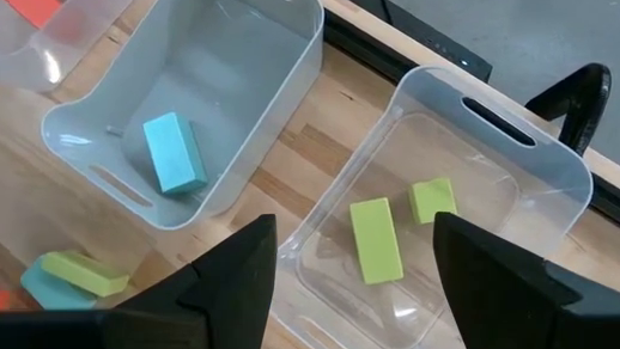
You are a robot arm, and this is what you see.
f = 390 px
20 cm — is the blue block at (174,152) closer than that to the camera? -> no
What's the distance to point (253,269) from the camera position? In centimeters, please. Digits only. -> 8.2
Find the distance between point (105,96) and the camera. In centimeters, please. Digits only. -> 32.3
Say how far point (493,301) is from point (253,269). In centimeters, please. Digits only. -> 4.8
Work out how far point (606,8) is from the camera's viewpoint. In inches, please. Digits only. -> 45.7
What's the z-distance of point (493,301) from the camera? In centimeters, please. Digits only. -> 7.5
